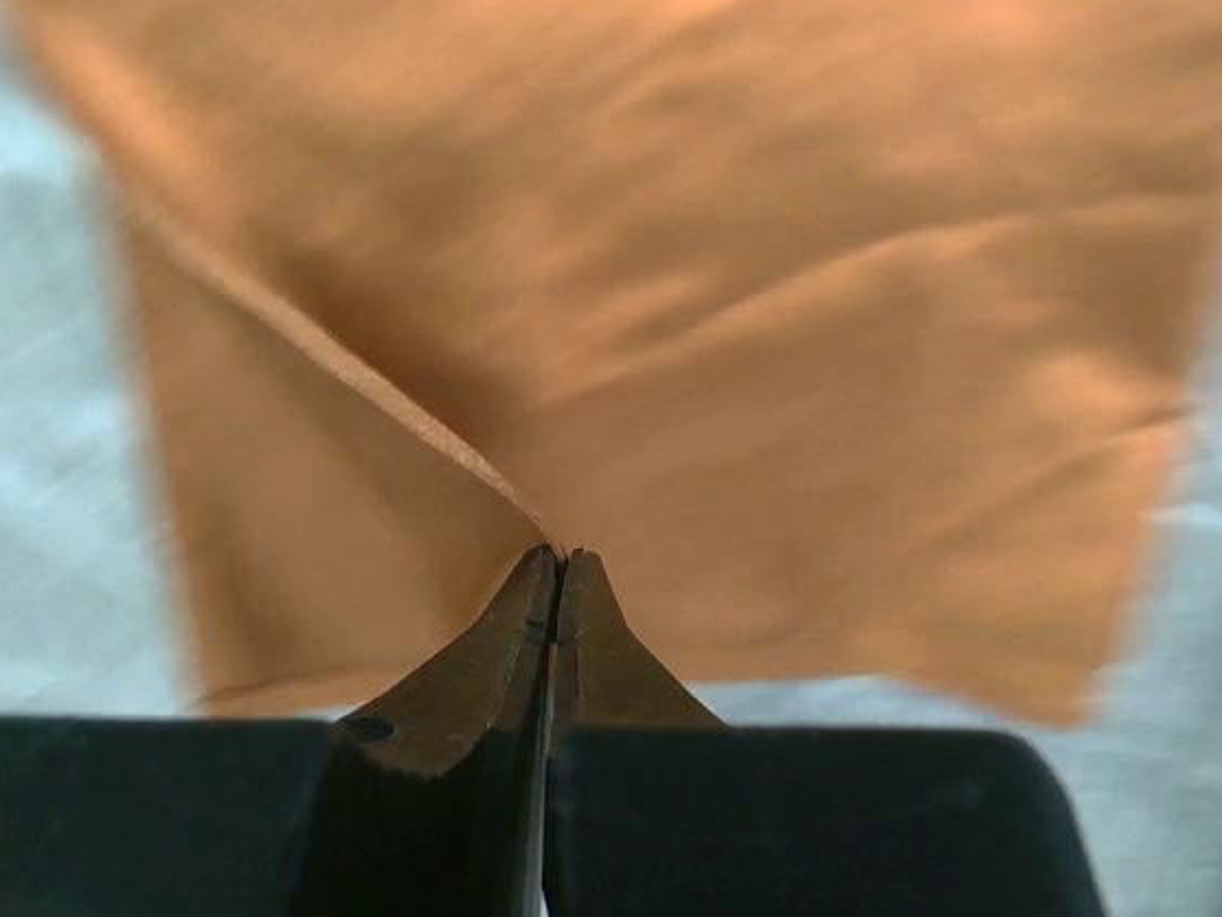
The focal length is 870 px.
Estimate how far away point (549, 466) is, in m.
0.200
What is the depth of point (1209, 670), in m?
0.257
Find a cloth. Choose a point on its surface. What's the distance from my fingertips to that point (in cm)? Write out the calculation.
Where the fingertips would meet: at (560, 572), depth ≈ 14.9 cm
Cloth: at (782, 277), depth ≈ 18.7 cm
Forward = object depth − fingertip depth = 18.7 − 14.9 = 3.8 cm
Right of the fingertips ≈ 4.7 cm
Down from the fingertips ≈ -5.9 cm
Total distance = √(forward² + right² + down²) = √(3.8² + 4.7² + (-5.9)²) = 8.4 cm
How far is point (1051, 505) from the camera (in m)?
0.223
